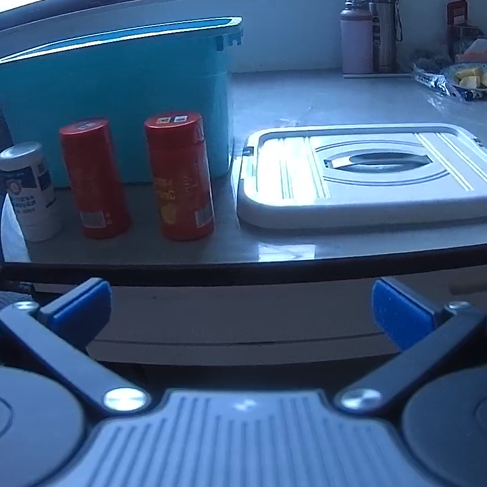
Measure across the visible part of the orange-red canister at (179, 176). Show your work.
Actual size: about 4.8 cm
Edge pixels: (152, 180), (208, 172)
Size in pixels = sqrt((208 - 152)^2 + (180 - 172)^2) = 57 px
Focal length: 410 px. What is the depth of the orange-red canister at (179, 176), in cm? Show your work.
Distance from the camera = focal length * actual size / size in pixels = 410 * 4.8 / 57 = 34.5 cm
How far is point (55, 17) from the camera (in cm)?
103.1
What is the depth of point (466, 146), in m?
0.485
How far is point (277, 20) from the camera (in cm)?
103.7
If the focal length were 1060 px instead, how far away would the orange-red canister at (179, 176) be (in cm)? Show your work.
Distance from the camera = focal length * actual size / size in pixels = 1060 * 4.8 / 57 = 89.3 cm
